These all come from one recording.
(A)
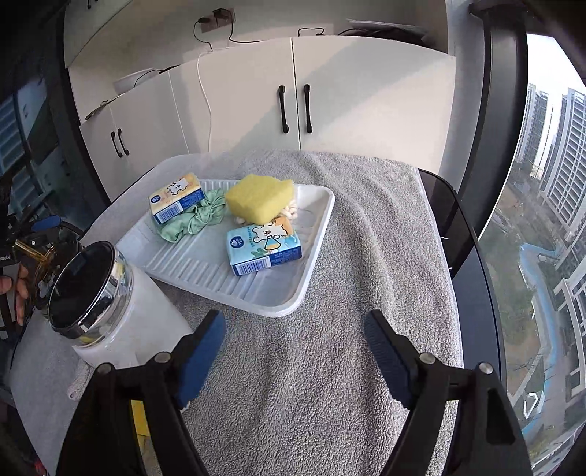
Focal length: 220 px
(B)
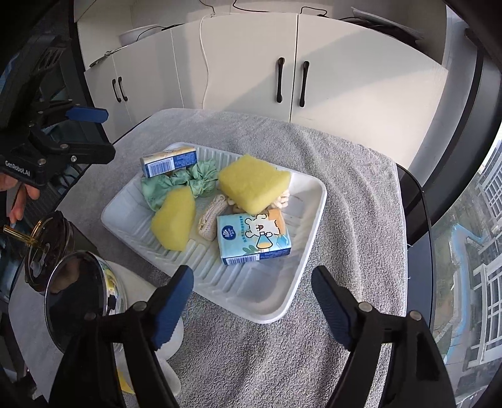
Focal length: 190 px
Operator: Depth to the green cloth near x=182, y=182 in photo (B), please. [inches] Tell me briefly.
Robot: Roughly 9.4 inches.
